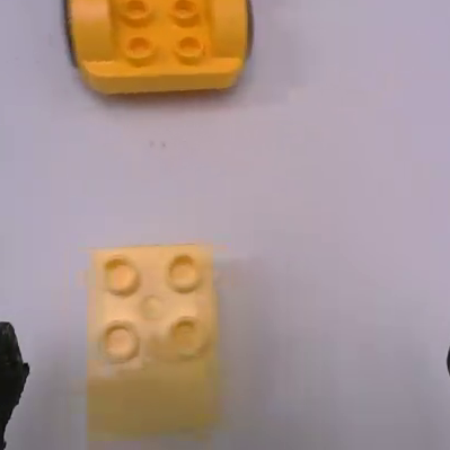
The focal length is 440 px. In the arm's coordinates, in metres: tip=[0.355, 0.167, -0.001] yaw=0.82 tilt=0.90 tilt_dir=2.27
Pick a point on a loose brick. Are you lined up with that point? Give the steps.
Loose brick: pixel (151, 337)
Going straight down, the gripper lands at: (226, 352)
Gap right in the picture ≈ -0.019 m
Gap up in the picture ≈ 0.003 m
Picture right, in the arm's axes = (cos(yaw), sin(yaw)) = (cos(0.82), sin(0.82)) = (0.682, 0.731)
Picture up, in the arm's axes = (-sin(yaw), cos(yaw)) = (-0.731, 0.682)
Move = gap right × picture right + gap up × picture up = -0.019 × (0.682, 0.731) + 0.003 × (-0.731, 0.682) = (-0.015, -0.012) m
New position = tip + move = (0.355, 0.167) + (-0.015, -0.012) = (0.340, 0.155) m
Distance to move = √((-0.015)² + (-0.012)²) = 0.019 m
Lined up (within 0.02 m)? 0.019 < 0.02, so yes
